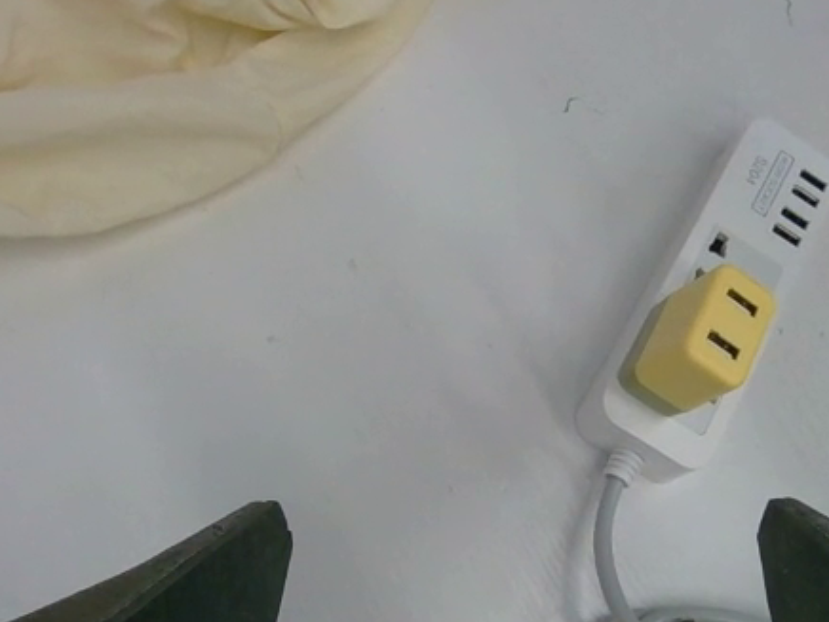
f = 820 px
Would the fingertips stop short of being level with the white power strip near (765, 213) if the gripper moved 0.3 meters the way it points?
No
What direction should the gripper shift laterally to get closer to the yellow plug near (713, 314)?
right
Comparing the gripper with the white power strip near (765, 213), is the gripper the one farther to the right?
No
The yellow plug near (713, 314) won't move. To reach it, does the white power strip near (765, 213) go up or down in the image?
down
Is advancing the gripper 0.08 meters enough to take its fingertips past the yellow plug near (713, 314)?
No
